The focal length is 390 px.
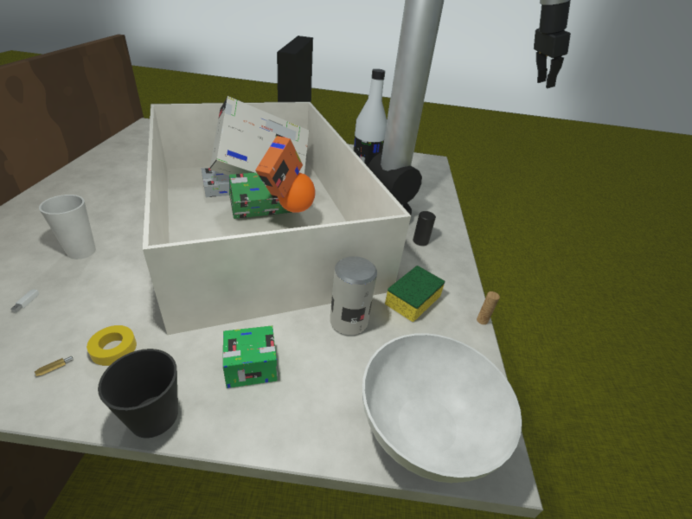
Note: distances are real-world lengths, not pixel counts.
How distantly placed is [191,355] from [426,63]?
0.646 m

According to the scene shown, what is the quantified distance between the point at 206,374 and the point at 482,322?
468mm

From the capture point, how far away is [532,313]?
195.9 cm

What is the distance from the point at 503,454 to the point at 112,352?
0.538m

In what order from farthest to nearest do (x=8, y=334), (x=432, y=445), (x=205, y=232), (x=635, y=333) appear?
(x=635, y=333) → (x=205, y=232) → (x=8, y=334) → (x=432, y=445)

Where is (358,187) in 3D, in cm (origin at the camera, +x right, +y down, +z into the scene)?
(2.6, -15.2, 81.2)

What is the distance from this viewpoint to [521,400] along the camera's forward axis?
155.0cm

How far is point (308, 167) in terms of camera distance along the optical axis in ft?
3.689

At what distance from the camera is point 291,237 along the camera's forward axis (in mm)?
578

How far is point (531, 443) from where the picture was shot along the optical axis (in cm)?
141.3

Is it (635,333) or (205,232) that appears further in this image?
(635,333)

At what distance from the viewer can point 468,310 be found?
2.354 ft

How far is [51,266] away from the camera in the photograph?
2.320 ft

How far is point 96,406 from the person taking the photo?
1.670 ft

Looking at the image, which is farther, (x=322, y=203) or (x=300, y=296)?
(x=322, y=203)

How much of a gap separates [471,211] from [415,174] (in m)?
2.033

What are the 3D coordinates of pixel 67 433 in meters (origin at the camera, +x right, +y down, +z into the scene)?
(-0.345, 0.216, 0.479)
